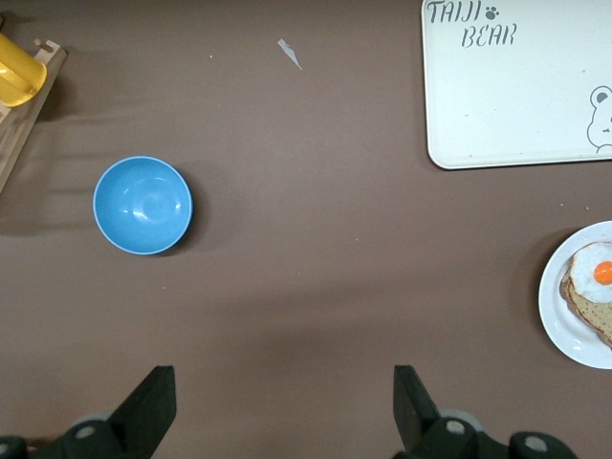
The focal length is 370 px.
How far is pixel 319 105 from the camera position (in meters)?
0.55

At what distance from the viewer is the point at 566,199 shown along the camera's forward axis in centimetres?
56.0

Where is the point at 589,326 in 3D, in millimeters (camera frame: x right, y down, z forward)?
(427, 141, 558)

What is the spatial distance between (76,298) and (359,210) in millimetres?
452

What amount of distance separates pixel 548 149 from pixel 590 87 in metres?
0.11

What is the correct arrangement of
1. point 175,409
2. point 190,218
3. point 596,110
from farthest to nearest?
1. point 596,110
2. point 190,218
3. point 175,409

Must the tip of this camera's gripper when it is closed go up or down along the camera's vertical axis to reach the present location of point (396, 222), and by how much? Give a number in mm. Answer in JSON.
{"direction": "up", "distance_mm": 79}

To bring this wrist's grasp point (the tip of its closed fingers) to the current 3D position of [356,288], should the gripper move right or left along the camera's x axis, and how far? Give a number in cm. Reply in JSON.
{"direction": "right", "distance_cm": 8.2}

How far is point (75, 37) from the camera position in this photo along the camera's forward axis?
0.54 m

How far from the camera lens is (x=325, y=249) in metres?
0.56

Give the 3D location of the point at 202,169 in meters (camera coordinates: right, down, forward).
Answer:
(-0.159, -0.096, 0.552)

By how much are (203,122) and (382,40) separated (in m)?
0.29

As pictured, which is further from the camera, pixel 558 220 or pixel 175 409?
pixel 558 220

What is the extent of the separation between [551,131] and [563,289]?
0.24m

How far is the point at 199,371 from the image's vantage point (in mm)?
570

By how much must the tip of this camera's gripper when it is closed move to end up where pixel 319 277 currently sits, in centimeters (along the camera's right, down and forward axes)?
(2.7, 0.5, 39.9)

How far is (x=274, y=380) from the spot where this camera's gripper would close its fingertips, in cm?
44.2

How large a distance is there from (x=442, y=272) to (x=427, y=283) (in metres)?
0.03

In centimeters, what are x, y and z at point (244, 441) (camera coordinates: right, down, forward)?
(-10.2, 32.6, 57.7)

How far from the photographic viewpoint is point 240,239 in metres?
0.56

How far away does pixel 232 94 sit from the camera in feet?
1.79

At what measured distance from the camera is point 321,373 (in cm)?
57.2

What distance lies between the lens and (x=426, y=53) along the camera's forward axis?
0.55m

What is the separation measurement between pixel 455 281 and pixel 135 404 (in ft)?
1.73

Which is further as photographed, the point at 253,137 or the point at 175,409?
the point at 253,137

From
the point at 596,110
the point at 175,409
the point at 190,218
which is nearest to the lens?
the point at 175,409

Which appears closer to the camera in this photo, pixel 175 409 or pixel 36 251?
pixel 175 409
